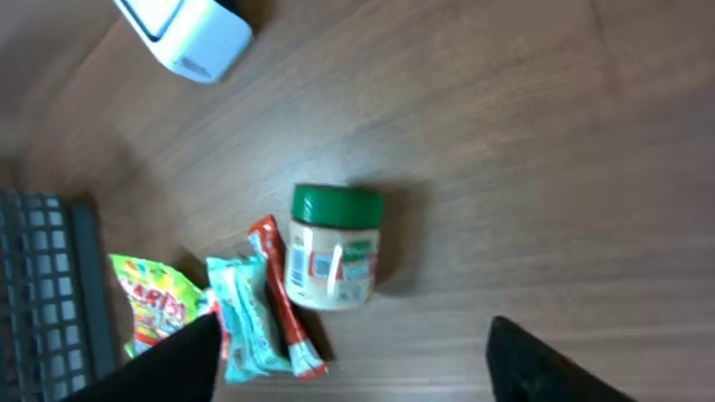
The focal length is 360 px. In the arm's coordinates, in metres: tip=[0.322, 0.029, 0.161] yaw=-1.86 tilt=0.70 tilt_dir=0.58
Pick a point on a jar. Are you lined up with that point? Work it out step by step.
Jar: pixel (333, 230)
Going straight down, the gripper lands at: (495, 253)
Gap right in the picture ≈ -0.089 m
Gap up in the picture ≈ 0.015 m
Picture right, in the arm's axes = (cos(yaw), sin(yaw)) = (cos(-1.86), sin(-1.86)) = (-0.285, -0.958)
Picture up, in the arm's axes = (-sin(yaw), cos(yaw)) = (0.958, -0.285)
Move = gap right × picture right + gap up × picture up = -0.089 × (-0.285, -0.958) + 0.015 × (0.958, -0.285) = (0.040, 0.081) m
Target = tip + move = (0.322, 0.029) + (0.040, 0.081) = (0.362, 0.110) m
Length of the move = √(0.040² + 0.081²) = 0.090 m
Lined up (within 0.02 m)? 0.090 ≥ 0.02, so no
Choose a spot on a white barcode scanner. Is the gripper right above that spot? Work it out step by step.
White barcode scanner: pixel (194, 32)
Going straight down, the gripper lands at: (495, 253)
Gap right in the picture ≈ -0.256 m
Gap up in the picture ≈ 0.190 m
Picture right, in the arm's axes = (cos(yaw), sin(yaw)) = (cos(-1.86), sin(-1.86)) = (-0.285, -0.958)
Picture up, in the arm's axes = (-sin(yaw), cos(yaw)) = (0.958, -0.285)
Move = gap right × picture right + gap up × picture up = -0.256 × (-0.285, -0.958) + 0.190 × (0.958, -0.285) = (0.255, 0.191) m
Target = tip + move = (0.322, 0.029) + (0.255, 0.191) = (0.577, 0.220) m
Length of the move = √(0.255² + 0.191²) = 0.319 m
Lined up (within 0.02 m)? 0.319 ≥ 0.02, so no
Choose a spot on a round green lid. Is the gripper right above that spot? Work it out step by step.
Round green lid: pixel (329, 206)
Going straight down, the gripper lands at: (495, 253)
Gap right in the picture ≈ -0.092 m
Gap up in the picture ≈ 0.031 m
Picture right, in the arm's axes = (cos(yaw), sin(yaw)) = (cos(-1.86), sin(-1.86)) = (-0.285, -0.958)
Picture up, in the arm's axes = (-sin(yaw), cos(yaw)) = (0.958, -0.285)
Move = gap right × picture right + gap up × picture up = -0.092 × (-0.285, -0.958) + 0.031 × (0.958, -0.285) = (0.056, 0.079) m
Target = tip + move = (0.322, 0.029) + (0.056, 0.079) = (0.378, 0.108) m
Length of the move = √(0.056² + 0.079²) = 0.097 m
Lined up (within 0.02 m)? 0.097 ≥ 0.02, so no
